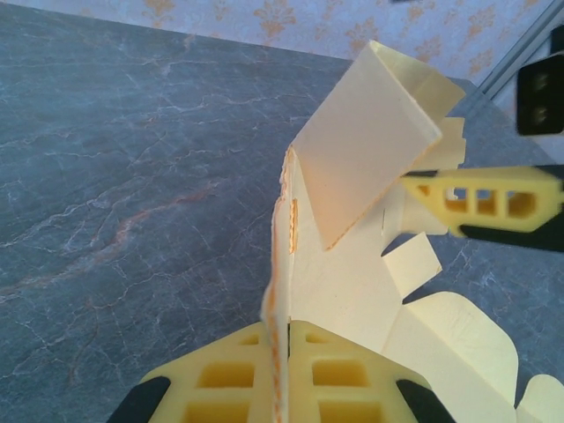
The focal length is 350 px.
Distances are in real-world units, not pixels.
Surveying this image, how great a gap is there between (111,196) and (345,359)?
21.4 cm

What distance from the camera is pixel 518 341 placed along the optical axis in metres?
0.28

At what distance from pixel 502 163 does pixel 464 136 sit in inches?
2.51

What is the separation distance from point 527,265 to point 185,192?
34.5 cm

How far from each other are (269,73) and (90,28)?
19.4 centimetres

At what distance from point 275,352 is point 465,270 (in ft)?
0.97

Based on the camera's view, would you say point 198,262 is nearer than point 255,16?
Yes

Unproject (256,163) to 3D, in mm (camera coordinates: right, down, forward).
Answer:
(-19, -43, 309)

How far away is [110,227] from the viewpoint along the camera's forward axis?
22.2 centimetres

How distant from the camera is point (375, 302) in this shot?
24.4 cm

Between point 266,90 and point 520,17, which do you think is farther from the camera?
point 520,17

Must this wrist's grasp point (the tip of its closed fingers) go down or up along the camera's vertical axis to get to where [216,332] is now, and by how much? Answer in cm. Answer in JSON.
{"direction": "down", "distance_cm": 3.6}

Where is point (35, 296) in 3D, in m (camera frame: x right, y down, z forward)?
(-0.129, 0.045, 0.183)

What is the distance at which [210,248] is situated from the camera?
238mm

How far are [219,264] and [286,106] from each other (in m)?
0.22

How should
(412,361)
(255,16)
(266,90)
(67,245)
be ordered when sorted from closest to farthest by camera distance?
(67,245)
(412,361)
(266,90)
(255,16)

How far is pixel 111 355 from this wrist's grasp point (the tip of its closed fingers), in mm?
128

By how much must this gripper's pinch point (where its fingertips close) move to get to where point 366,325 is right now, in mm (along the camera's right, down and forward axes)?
(58, 42, 139)

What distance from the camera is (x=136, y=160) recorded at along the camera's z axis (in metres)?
0.26

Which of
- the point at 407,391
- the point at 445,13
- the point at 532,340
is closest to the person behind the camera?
the point at 407,391

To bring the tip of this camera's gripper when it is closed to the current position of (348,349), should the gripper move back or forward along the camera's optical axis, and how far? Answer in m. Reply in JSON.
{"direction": "back", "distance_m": 0.020}

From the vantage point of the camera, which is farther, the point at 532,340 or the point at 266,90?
the point at 266,90

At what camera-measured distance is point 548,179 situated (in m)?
0.12

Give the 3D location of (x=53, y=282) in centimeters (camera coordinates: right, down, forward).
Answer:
(-12.4, 3.9, 19.0)

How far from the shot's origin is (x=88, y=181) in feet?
0.78

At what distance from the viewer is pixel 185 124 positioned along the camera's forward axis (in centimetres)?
30.9

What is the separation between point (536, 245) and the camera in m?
0.13
